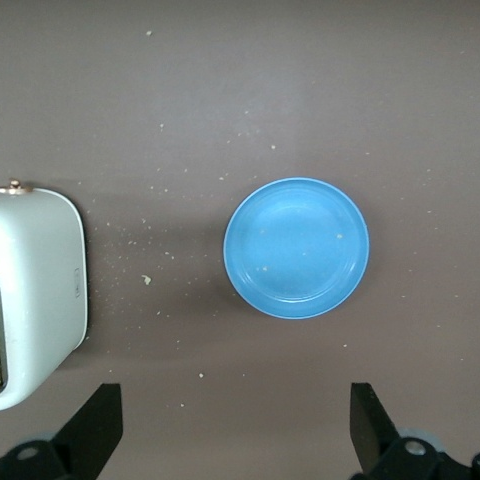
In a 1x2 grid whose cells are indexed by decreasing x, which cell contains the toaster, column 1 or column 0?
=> column 1
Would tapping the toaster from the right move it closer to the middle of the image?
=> no
